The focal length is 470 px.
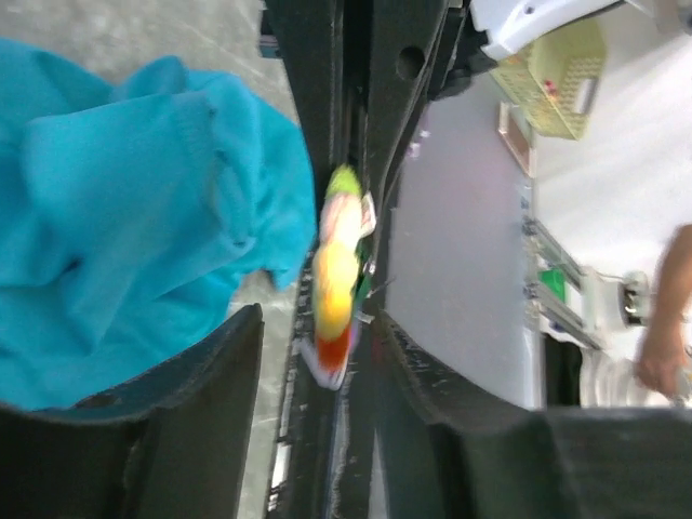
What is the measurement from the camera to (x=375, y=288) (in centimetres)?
48.1

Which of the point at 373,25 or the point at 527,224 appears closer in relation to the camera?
the point at 373,25

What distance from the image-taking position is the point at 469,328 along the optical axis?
631 mm

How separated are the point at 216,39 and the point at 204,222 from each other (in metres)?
0.224

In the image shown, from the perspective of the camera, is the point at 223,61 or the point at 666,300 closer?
the point at 223,61

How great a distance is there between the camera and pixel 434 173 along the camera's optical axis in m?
0.619

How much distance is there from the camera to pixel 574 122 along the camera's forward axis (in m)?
0.980

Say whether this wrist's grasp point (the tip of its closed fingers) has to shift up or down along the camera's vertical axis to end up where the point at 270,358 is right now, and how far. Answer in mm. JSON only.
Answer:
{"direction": "down", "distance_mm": 60}

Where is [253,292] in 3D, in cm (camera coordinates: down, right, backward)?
(2.6, -7.3, -36.7)

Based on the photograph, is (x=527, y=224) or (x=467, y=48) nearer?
(x=467, y=48)

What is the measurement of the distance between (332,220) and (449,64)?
0.087 metres

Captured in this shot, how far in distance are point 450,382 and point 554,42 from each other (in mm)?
1128

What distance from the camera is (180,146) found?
199mm

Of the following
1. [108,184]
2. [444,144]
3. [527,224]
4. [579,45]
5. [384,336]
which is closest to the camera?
[384,336]

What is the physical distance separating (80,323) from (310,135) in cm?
15.0

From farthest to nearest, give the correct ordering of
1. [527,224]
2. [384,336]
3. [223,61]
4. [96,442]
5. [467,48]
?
[527,224], [467,48], [223,61], [384,336], [96,442]

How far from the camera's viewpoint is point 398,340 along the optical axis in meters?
0.112

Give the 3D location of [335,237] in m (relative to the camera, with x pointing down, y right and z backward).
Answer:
(-0.007, -0.003, -0.139)

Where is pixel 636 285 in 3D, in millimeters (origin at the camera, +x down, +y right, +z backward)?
(55, 607, -983)

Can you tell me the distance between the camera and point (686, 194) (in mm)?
1624

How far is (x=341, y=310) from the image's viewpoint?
137 mm

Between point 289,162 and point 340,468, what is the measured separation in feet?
0.882

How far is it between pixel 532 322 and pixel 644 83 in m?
0.754

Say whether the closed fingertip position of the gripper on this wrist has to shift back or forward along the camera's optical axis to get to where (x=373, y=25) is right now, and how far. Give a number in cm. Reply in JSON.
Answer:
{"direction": "back", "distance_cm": 2.2}

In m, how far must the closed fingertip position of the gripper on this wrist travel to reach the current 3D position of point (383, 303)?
0.344

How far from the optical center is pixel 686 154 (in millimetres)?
1412

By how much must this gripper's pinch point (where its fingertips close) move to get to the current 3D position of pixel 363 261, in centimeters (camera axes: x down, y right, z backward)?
(-1.8, 1.6, -0.8)
